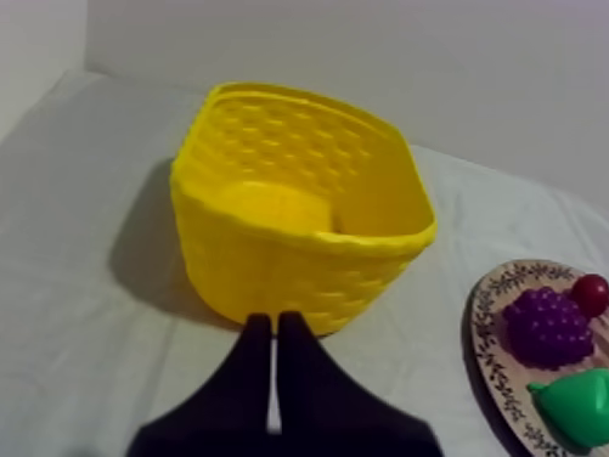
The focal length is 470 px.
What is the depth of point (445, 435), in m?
0.312
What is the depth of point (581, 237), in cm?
59.6
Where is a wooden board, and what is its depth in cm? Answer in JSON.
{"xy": [485, 354], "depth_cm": 36.9}
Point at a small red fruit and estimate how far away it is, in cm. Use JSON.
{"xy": [592, 294], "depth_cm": 42.4}
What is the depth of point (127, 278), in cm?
37.6
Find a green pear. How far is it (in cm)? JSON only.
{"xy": [587, 405], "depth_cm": 29.0}
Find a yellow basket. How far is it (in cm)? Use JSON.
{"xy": [255, 261], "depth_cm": 30.0}
